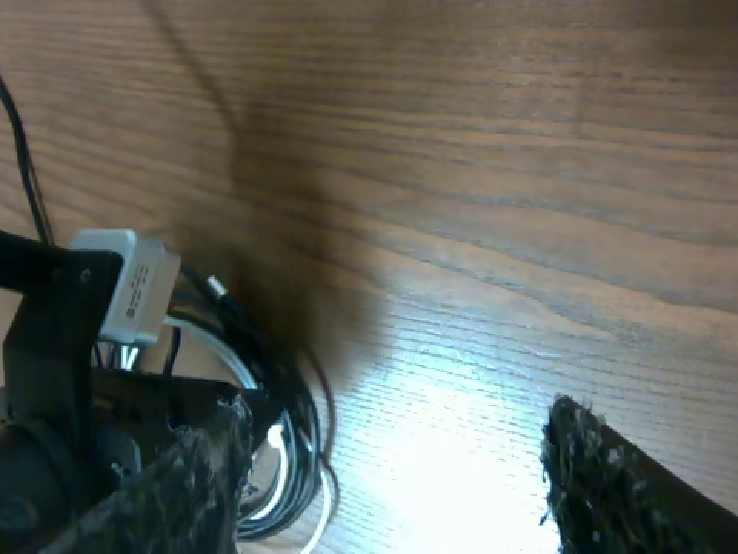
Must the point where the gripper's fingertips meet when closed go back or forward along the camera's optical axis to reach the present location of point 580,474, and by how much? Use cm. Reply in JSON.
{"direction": "back", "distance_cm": 2.3}

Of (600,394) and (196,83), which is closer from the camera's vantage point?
(600,394)

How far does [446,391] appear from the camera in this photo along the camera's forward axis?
0.814 feet

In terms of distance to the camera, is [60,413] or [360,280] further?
[360,280]

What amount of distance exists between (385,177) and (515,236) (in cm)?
6.9

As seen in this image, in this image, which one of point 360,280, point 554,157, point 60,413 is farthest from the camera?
point 360,280

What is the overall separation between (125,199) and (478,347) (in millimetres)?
234

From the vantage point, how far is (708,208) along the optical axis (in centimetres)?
19.4

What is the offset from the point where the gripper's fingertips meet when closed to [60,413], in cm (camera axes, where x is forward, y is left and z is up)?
(8.9, 11.5, -1.5)

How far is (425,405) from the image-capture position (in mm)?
254

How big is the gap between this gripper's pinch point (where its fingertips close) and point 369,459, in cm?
18.7

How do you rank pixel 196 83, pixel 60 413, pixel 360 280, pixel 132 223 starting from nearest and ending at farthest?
pixel 60 413 → pixel 360 280 → pixel 196 83 → pixel 132 223

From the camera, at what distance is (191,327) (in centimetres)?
28.5

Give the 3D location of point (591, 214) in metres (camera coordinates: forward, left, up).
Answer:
(0.211, -0.096, 0.027)

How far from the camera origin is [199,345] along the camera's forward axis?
1.007 feet

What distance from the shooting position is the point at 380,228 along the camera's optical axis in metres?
0.25

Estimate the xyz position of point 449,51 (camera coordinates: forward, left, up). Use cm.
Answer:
(22.6, -3.7, 10.3)

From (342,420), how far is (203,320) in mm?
97

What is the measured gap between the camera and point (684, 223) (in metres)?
0.20

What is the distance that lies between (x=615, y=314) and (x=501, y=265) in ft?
0.17

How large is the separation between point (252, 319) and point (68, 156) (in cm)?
17.2

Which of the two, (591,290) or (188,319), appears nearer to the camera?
(591,290)

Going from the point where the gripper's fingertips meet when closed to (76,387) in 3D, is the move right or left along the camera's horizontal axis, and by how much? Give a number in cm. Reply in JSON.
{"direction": "left", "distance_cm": 10.9}

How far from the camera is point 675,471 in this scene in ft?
0.69

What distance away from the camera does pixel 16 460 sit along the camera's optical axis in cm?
16.9

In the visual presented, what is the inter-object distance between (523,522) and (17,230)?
1.245 feet

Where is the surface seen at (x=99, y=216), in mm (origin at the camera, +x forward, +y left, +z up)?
(326, 174, 39)
